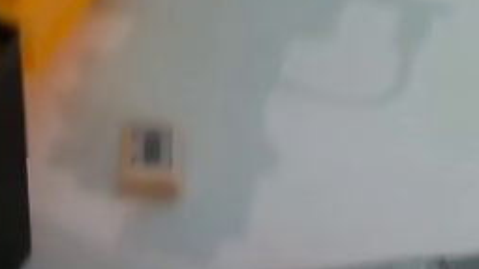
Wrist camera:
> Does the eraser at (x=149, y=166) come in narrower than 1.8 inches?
Yes.
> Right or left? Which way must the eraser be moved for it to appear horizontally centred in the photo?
right
